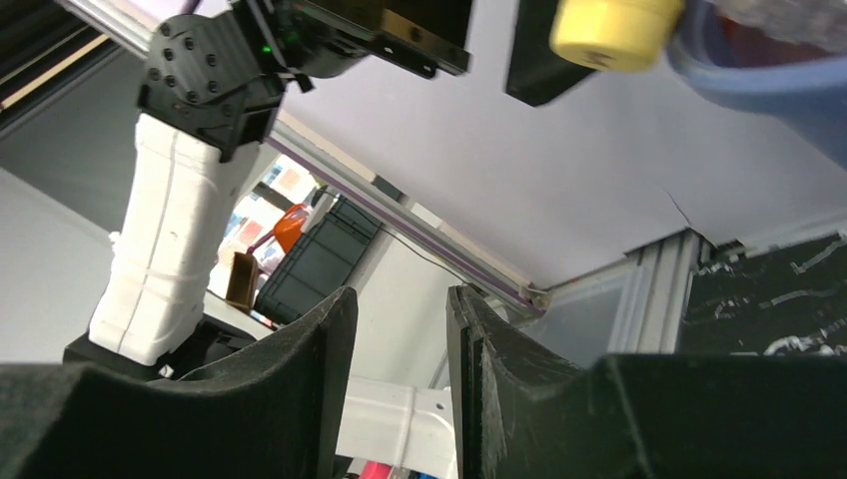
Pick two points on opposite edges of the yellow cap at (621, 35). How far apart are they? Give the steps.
Real size ≈ 3.2 cm
Edges: (550, 35), (668, 35)
Apparent size = 668 - 550 = 118 px
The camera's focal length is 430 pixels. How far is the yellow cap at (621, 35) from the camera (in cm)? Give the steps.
Distance = focal length × real size / apparent size = 430 × 3.2 / 118 = 11.7 cm
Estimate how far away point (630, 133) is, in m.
0.431
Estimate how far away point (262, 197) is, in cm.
265.9
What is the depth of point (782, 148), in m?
0.373
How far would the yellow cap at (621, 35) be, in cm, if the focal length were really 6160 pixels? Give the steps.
Distance = focal length × real size / apparent size = 6160 × 3.2 / 118 = 167.1 cm
